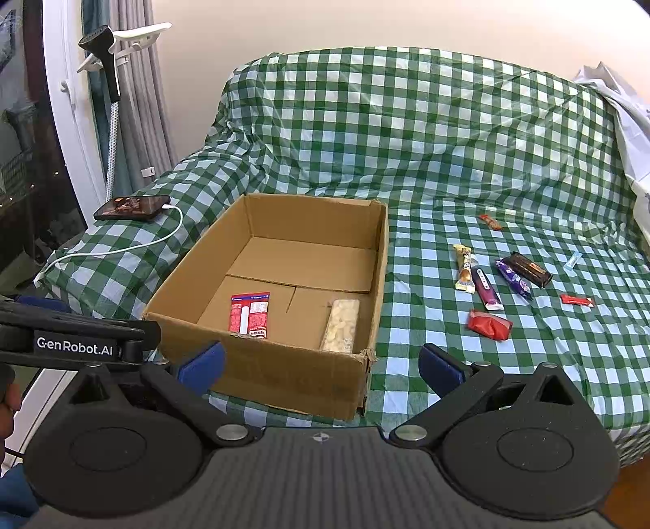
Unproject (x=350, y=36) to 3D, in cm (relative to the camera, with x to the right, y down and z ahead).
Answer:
(8.7, -72.0, 72.6)

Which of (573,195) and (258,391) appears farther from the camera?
(573,195)

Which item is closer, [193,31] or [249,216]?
[249,216]

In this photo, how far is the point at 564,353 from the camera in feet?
1.215

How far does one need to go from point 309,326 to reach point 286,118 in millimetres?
599

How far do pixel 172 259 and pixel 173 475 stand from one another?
0.509m

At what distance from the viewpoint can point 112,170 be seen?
722 mm

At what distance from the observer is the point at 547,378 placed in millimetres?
71

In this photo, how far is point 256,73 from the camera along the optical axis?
0.719 metres

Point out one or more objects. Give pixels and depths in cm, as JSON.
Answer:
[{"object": "purple stick", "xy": [486, 290], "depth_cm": 49.9}, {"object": "steamer pole", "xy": [112, 122], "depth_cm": 66.1}, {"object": "dark bar", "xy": [530, 269], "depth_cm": 52.3}, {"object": "phone", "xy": [132, 208], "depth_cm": 47.3}, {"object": "red snack packet", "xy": [250, 314], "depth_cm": 44.5}, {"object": "red pouch", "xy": [488, 324], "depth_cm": 43.0}]

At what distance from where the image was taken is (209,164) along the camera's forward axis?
662 mm

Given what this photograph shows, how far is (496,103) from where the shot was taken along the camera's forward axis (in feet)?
2.030

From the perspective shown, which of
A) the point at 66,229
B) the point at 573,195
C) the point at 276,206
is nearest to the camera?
the point at 276,206

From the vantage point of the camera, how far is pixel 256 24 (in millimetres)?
738

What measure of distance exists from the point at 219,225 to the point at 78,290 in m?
0.264

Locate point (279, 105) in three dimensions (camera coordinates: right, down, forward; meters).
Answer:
(-0.117, -0.459, 0.747)

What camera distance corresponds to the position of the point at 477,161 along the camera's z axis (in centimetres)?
69.2

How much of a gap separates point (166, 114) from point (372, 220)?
39.01 inches
